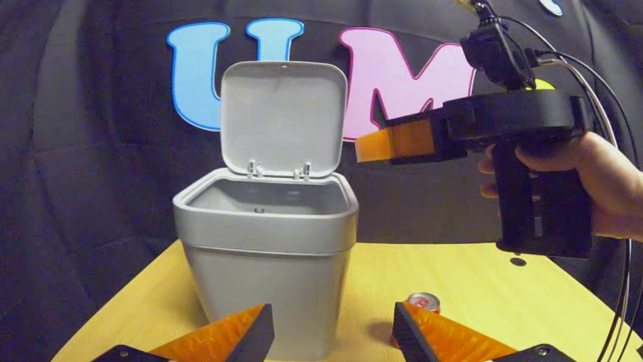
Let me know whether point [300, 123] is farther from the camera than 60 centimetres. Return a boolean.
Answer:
False
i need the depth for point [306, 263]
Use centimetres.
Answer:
It's roughly 26.7 centimetres from the lens.
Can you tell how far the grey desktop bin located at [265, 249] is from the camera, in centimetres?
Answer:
Estimated at 25.7 centimetres.
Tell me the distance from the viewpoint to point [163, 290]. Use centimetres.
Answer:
About 45.8 centimetres.
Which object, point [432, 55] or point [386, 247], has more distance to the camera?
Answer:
Point [386, 247] is the farther one.
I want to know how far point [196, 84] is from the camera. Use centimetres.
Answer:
Approximately 56.0 centimetres.
